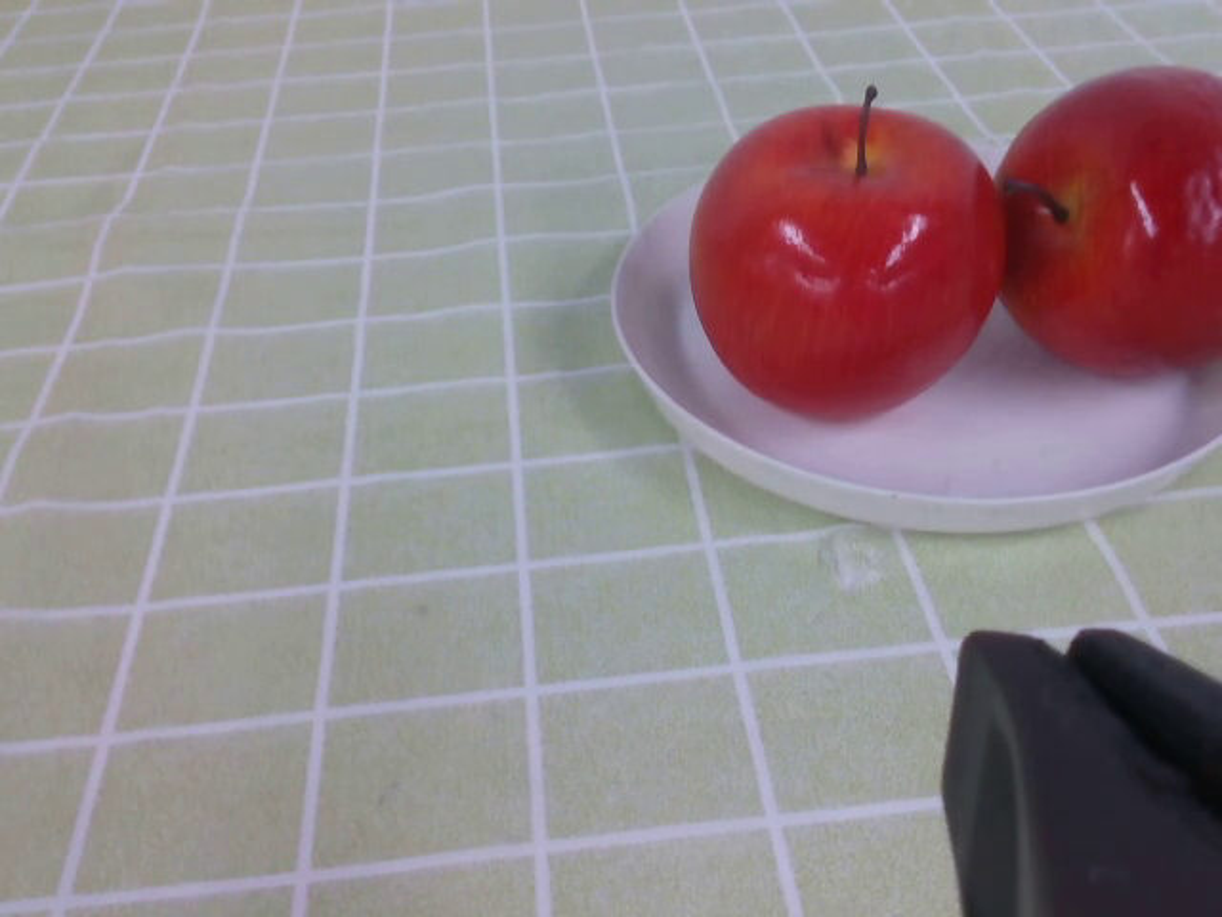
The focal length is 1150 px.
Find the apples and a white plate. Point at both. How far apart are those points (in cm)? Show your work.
Apples: pixel (844, 260), depth ≈ 27.6 cm
White plate: pixel (953, 470), depth ≈ 30.5 cm
Offset in the image plane ≈ 6.1 cm
Depth offset = 30.5 - 27.6 = 2.9 cm
Distance = √(offset in the image plane² + depth offset²) = √(6.1² + 2.9²) = 6.8 cm
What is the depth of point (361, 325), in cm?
37.6
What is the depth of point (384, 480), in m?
0.32
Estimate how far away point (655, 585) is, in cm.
28.3
